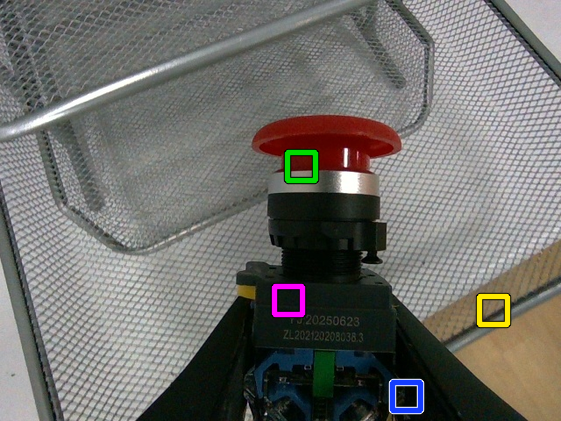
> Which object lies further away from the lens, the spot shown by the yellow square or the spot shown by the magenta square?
spot shown by the yellow square
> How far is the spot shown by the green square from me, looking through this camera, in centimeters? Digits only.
8.3
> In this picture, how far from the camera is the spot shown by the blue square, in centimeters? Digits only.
7.7
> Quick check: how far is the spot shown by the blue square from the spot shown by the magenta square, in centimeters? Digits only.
3.4
